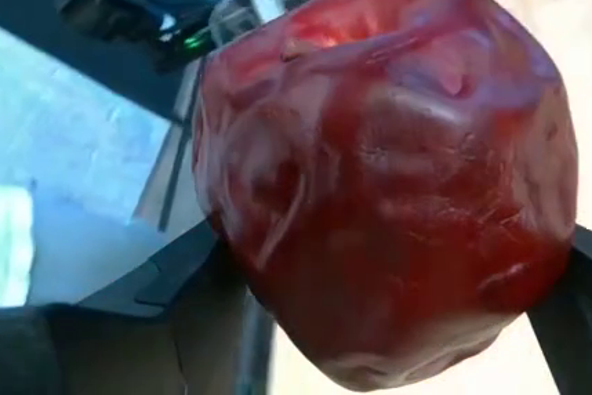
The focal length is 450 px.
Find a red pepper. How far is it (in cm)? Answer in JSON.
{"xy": [385, 145], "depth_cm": 6.5}
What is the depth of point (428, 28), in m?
0.07
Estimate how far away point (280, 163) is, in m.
0.07
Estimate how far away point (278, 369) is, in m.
0.33
